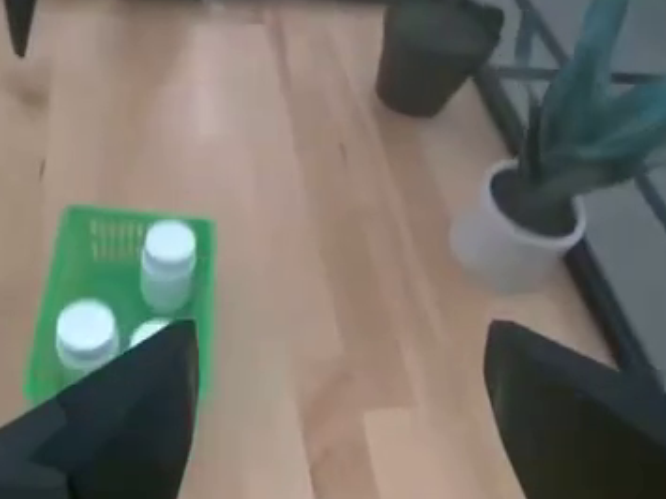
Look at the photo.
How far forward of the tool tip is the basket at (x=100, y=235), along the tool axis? 354 millimetres.
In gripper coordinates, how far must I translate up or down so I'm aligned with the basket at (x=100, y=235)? 97 millimetres down.
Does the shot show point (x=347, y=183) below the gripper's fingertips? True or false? False.
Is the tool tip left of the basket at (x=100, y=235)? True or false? False.
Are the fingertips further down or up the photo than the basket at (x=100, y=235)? Down.
